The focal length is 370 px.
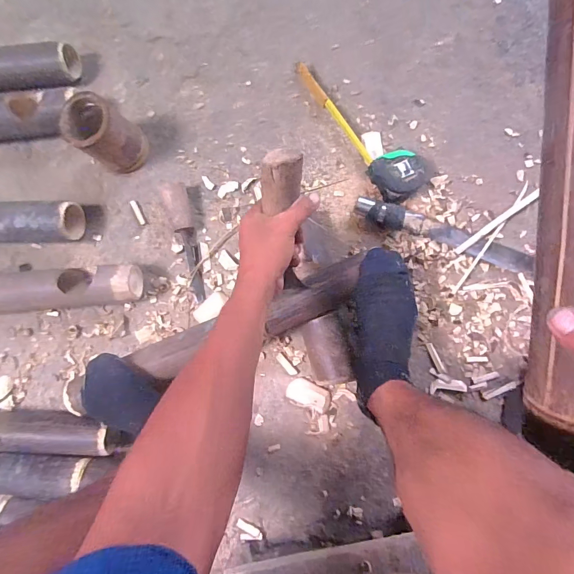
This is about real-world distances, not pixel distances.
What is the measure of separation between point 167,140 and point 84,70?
213 mm

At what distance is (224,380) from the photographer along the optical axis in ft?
1.057

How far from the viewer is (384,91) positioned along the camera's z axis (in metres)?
0.652

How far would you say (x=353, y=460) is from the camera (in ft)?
1.894

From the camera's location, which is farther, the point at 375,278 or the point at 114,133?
the point at 114,133

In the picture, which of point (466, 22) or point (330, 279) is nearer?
point (330, 279)

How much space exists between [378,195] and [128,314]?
18.84 inches

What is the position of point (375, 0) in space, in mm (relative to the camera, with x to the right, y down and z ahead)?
(164, -531, 678)

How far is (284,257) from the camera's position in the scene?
0.418 meters

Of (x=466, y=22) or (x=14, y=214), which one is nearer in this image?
(x=14, y=214)

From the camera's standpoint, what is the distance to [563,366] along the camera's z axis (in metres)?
0.264

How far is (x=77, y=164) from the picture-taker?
2.213 ft

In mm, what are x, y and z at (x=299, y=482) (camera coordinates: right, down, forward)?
(20, 311, 581)

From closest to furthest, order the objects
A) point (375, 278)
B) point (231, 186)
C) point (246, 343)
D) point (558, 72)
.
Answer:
point (558, 72)
point (246, 343)
point (375, 278)
point (231, 186)

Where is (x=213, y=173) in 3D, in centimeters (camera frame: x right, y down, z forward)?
(-13.1, -20.2, 65.2)

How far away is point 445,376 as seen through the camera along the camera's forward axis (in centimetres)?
57.3

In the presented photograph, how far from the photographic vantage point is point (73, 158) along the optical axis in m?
0.678

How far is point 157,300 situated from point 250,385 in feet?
1.170

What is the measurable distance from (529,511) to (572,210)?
0.182 m

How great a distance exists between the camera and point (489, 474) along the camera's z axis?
21.5 cm

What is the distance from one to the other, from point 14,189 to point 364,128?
26.05 inches

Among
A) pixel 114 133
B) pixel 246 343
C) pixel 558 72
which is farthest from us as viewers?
pixel 114 133

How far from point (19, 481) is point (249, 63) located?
78.2 cm
